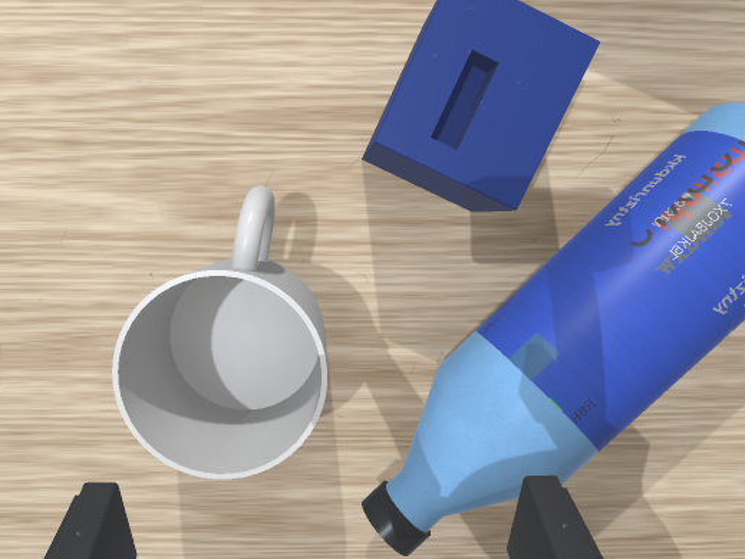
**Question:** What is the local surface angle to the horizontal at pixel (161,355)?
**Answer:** 90 degrees

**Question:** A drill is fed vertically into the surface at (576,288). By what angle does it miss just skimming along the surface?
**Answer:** 37 degrees

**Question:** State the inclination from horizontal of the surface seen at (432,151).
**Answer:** 0 degrees

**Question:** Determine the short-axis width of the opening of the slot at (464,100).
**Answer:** 1 cm

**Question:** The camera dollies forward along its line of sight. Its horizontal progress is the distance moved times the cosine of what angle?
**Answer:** 82 degrees

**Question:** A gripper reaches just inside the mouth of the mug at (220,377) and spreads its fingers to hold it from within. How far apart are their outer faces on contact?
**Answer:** 7 cm

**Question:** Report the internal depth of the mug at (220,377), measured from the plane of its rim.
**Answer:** 7 cm

